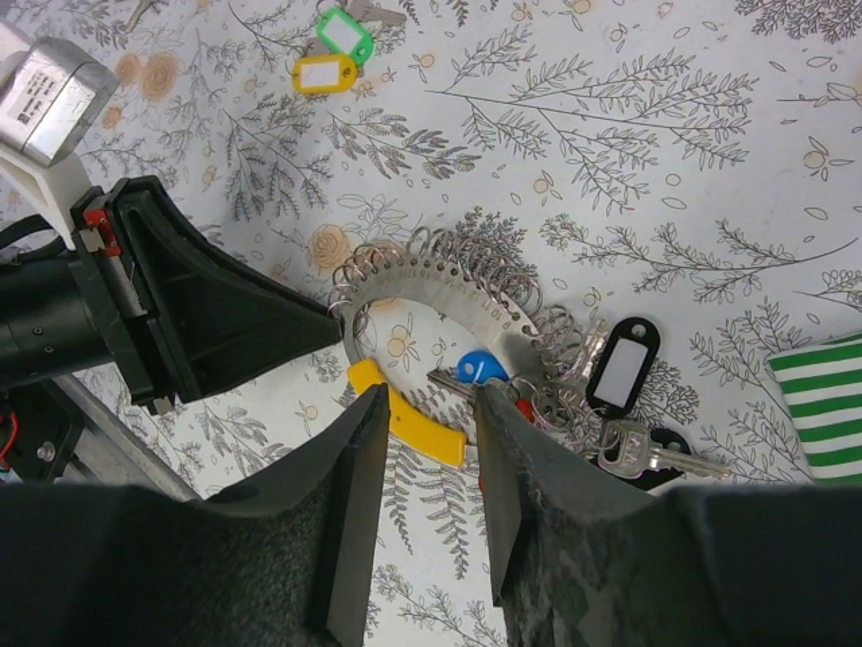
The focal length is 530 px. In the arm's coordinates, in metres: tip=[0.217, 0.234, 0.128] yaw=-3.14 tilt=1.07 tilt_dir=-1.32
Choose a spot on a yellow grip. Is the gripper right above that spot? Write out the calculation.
Yellow grip: at (433, 438)
Where the gripper would land: (532, 400)
Gap right in the image ≈ -0.054 m
Gap up in the image ≈ -0.019 m
Image right, in the arm's axes = (cos(yaw), sin(yaw)) = (cos(-3.14), sin(-3.14)) = (-1.000, -0.002)
Image up, in the arm's axes = (-sin(yaw), cos(yaw)) = (0.002, -1.000)
Move = gap right × image right + gap up × image up = -0.054 × (-1.000, -0.002) + (-0.019) × (0.002, -1.000) = (0.054, 0.019) m
Target = tip + move = (0.217, 0.234) + (0.054, 0.019) = (0.271, 0.253) m
Length of the move = √(0.054² + 0.019²) = 0.057 m
Lined up (within 0.02 m)? 0.057 ≥ 0.02, so no
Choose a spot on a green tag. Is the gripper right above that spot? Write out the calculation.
Green tag: at (345, 37)
Where the gripper would land: (532, 400)
Gap right in the image ≈ -0.111 m
Gap up in the image ≈ 0.224 m
Image right, in the arm's axes = (cos(yaw), sin(yaw)) = (cos(-3.14), sin(-3.14)) = (-1.000, -0.002)
Image up, in the arm's axes = (-sin(yaw), cos(yaw)) = (0.002, -1.000)
Move = gap right × image right + gap up × image up = -0.111 × (-1.000, -0.002) + 0.224 × (0.002, -1.000) = (0.111, -0.224) m
Target = tip + move = (0.217, 0.234) + (0.111, -0.224) = (0.328, 0.010) m
Length of the move = √(0.111² + (-0.224)²) = 0.250 m
Lined up (within 0.02 m)? 0.250 ≥ 0.02, so no
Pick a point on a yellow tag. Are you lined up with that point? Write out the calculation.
Yellow tag: at (318, 74)
Where the gripper would land: (532, 400)
Gap right in the image ≈ -0.130 m
Gap up in the image ≈ 0.203 m
Image right, in the arm's axes = (cos(yaw), sin(yaw)) = (cos(-3.14), sin(-3.14)) = (-1.000, -0.002)
Image up, in the arm's axes = (-sin(yaw), cos(yaw)) = (0.002, -1.000)
Move = gap right × image right + gap up × image up = -0.130 × (-1.000, -0.002) + 0.203 × (0.002, -1.000) = (0.130, -0.203) m
Target = tip + move = (0.217, 0.234) + (0.130, -0.203) = (0.347, 0.031) m
Length of the move = √(0.130² + (-0.203)²) = 0.241 m
Lined up (within 0.02 m)? 0.241 ≥ 0.02, so no
